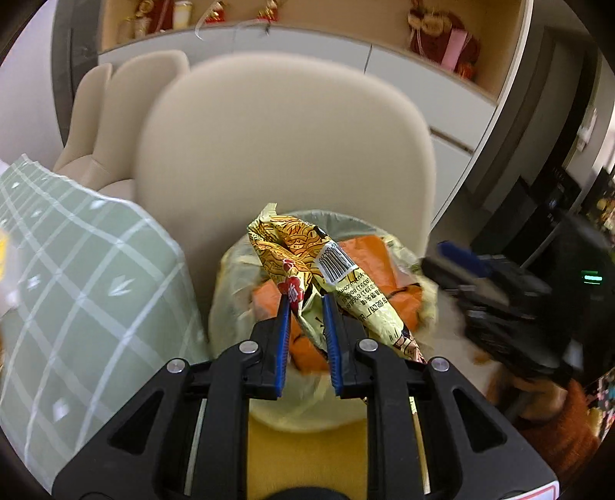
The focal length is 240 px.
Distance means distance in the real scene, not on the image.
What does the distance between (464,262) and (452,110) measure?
1.967 feet

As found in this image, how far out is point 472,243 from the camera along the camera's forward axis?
4.834 ft

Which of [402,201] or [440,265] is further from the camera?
[402,201]

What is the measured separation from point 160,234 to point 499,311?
10.20 inches

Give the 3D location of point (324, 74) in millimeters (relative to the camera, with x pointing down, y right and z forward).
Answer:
(-195, 22, 218)

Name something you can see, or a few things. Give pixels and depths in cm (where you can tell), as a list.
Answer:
- crumpled yellow snack wrapper [304,250]: 14.2 cm
- orange plastic bag [369,254]: 22.6 cm
- green checked cloth [88,292]
- bin [231,277]: 20.8 cm

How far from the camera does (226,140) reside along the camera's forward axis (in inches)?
8.53

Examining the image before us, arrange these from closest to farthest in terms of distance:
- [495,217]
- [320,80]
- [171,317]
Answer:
1. [171,317]
2. [320,80]
3. [495,217]

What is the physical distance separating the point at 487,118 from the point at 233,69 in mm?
725

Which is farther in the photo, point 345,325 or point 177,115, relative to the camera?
point 177,115

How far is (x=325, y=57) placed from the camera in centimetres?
50.8

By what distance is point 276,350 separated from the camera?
0.252ft

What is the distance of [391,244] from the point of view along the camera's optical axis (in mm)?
282

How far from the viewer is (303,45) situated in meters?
0.490

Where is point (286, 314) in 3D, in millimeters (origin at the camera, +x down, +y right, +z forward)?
(30, -8, 99)

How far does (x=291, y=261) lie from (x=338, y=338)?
59 mm

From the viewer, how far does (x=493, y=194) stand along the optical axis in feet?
5.994

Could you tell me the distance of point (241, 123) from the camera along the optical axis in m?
0.214
